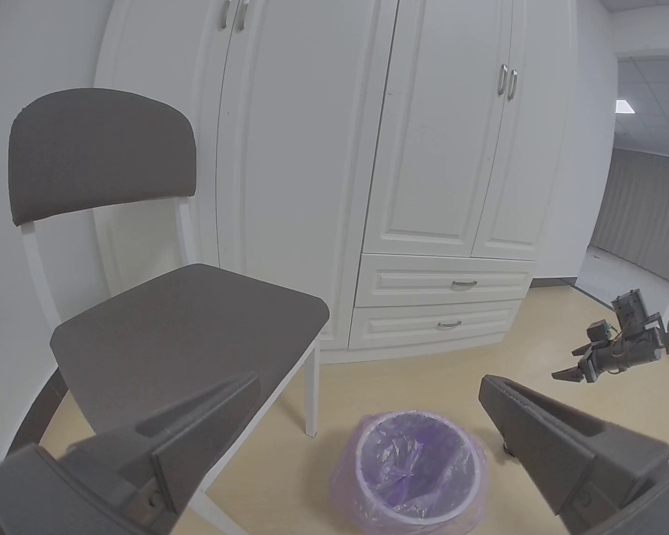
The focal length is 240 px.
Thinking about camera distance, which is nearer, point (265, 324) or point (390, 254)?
point (265, 324)

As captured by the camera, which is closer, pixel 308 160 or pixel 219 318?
pixel 219 318

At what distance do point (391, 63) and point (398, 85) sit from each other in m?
0.06

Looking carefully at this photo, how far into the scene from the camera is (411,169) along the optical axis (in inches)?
24.46

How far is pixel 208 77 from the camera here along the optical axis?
1.504 feet

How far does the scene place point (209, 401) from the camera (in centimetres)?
7.2

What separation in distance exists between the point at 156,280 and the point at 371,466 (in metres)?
0.55

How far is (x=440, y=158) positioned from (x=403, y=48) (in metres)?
0.32

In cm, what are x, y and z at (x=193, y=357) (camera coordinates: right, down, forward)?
(-18.4, 11.6, 28.5)

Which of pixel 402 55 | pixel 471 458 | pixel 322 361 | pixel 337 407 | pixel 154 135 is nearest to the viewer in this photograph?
pixel 471 458

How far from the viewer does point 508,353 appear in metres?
0.93

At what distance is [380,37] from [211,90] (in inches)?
17.18

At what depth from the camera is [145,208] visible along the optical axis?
1.830 ft

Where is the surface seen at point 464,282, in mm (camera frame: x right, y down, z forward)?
(461, 57, 790)

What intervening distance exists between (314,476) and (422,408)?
40.7 cm

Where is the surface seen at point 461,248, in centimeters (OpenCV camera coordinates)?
(42.5, -6.3, 74.8)

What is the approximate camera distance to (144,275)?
630 mm

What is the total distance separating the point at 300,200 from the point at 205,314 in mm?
369

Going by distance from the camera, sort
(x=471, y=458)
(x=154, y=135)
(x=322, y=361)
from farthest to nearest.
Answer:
1. (x=322, y=361)
2. (x=154, y=135)
3. (x=471, y=458)

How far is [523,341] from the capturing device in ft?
3.30

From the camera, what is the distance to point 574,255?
63.90 inches

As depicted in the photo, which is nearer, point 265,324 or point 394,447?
point 265,324

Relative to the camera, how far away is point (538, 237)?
783 mm
